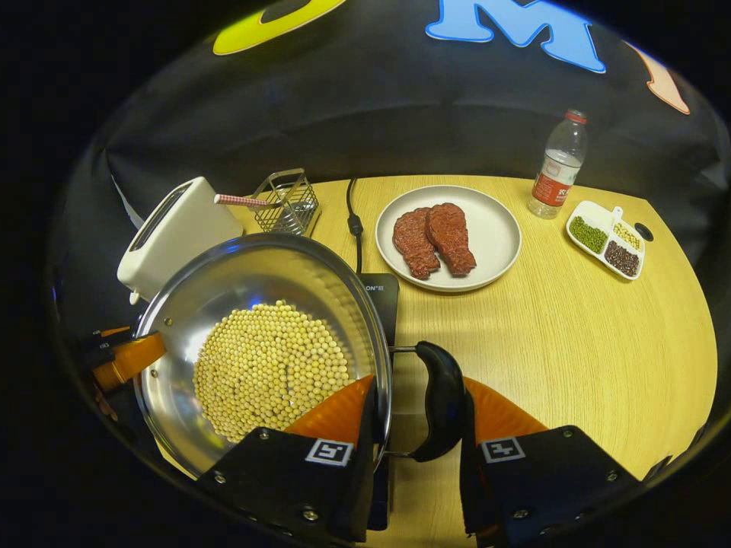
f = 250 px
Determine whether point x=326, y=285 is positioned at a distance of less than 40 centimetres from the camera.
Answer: yes
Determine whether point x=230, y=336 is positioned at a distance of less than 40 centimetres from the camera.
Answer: yes
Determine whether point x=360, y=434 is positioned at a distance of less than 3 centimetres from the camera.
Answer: no
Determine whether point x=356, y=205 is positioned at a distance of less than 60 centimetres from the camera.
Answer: yes
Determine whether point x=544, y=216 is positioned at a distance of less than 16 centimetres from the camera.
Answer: no
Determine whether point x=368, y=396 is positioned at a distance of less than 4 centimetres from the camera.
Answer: no
